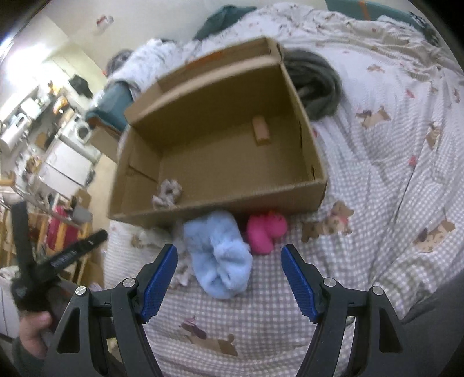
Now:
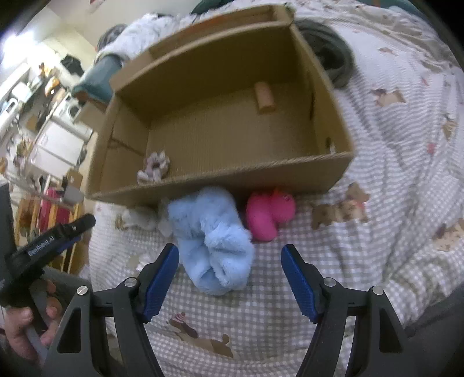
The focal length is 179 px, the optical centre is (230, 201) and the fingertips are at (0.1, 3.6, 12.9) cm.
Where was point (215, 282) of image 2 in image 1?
[222, 287]
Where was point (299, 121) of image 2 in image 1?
[290, 152]
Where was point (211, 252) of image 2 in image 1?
[219, 261]
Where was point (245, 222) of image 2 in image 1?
[245, 238]
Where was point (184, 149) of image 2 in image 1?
[193, 178]
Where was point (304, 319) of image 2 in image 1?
[298, 317]
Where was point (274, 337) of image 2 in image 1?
[273, 334]
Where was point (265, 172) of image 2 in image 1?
[258, 198]
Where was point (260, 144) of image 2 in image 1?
[258, 173]
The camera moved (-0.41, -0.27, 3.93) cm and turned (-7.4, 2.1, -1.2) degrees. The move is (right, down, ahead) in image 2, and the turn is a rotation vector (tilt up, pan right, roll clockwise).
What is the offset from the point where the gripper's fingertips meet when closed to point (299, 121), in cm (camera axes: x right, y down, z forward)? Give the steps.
Same point in image 1: (290, 152)
Lens distortion: too large to triangulate
Estimated depth ≈ 20.2 cm
Right of the camera ≈ 8.9 cm
Down from the camera ≈ -10.2 cm
Offset = (right, down, depth) − fingertips = (8.9, -10.2, 20.2) − (0.1, 3.6, 12.9) = (8.8, -13.8, 7.3) cm
Is that point where the fingertips would close? no
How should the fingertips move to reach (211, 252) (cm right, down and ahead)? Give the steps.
Same point in image 1: (219, 261)
Lens distortion: too large to triangulate
Estimated depth ≈ 12.7 cm
Right of the camera ≈ -1.4 cm
Down from the camera ≈ 3.8 cm
Offset = (right, down, depth) − fingertips = (-1.4, 3.8, 12.7) − (0.1, 3.6, 12.9) = (-1.5, 0.2, -0.2) cm
Is that point where the fingertips would close? yes
